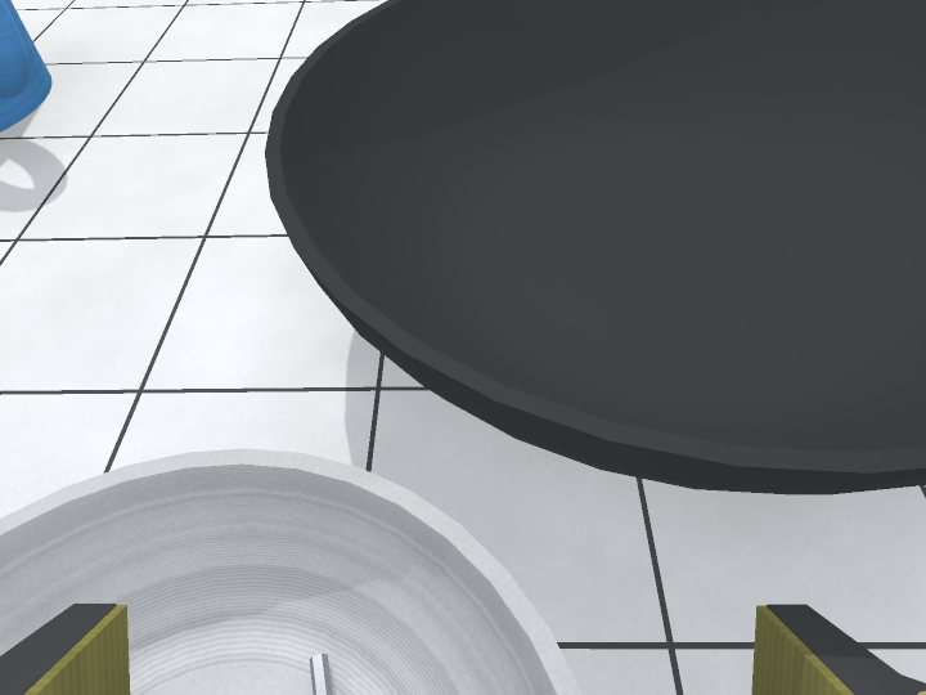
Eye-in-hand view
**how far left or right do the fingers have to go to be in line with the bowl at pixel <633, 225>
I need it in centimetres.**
right 5.4

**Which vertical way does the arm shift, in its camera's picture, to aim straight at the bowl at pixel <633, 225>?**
up

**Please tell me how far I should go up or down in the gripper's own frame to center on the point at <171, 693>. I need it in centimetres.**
down 1.2

